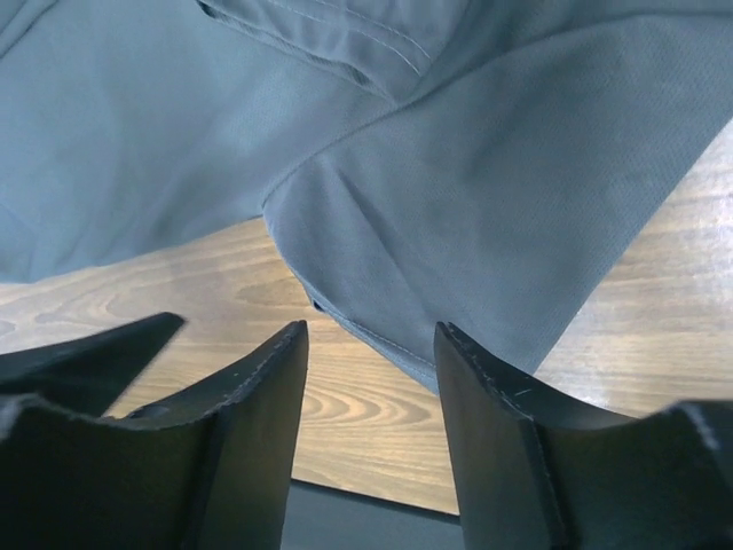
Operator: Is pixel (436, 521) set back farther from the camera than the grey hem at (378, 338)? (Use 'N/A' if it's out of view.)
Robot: Yes.
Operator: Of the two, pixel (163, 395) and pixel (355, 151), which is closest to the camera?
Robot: Pixel (355, 151).
